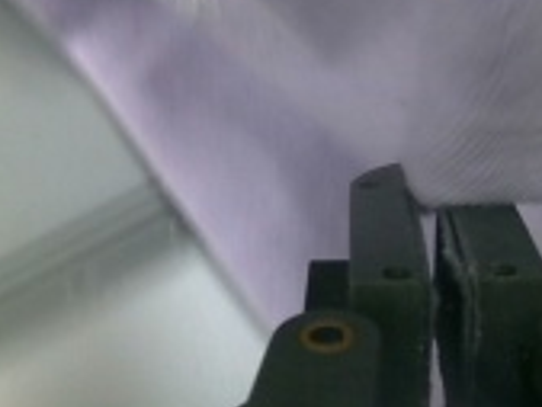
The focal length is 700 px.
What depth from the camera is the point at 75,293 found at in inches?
5.45

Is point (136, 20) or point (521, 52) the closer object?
point (521, 52)

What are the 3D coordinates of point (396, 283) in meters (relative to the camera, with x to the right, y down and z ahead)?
(0.013, 0.008, 0.072)

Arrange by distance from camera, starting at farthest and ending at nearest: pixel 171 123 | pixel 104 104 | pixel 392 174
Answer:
pixel 104 104 → pixel 171 123 → pixel 392 174

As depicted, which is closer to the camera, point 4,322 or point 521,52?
point 521,52

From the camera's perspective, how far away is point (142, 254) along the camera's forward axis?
139 millimetres

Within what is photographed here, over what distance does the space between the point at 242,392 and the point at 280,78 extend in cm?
5.6

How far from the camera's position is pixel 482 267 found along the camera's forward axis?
7.4 centimetres

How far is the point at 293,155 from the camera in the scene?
0.379 ft

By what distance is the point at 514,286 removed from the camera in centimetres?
7.1

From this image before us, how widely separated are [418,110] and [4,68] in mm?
103

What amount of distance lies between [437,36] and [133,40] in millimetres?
66

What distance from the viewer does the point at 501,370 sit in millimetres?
72

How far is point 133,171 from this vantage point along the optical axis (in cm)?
14.5

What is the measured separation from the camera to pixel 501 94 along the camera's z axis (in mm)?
90

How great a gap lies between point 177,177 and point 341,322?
0.210ft

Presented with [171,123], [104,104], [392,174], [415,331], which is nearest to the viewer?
[415,331]

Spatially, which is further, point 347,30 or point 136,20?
point 136,20

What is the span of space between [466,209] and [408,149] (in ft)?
0.040

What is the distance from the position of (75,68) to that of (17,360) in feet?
0.202

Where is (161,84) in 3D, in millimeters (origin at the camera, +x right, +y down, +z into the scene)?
(-20, -22, 131)

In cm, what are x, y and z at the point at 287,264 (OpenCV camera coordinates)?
(0.3, 1.0, 11.1)

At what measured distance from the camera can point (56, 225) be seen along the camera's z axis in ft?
0.474
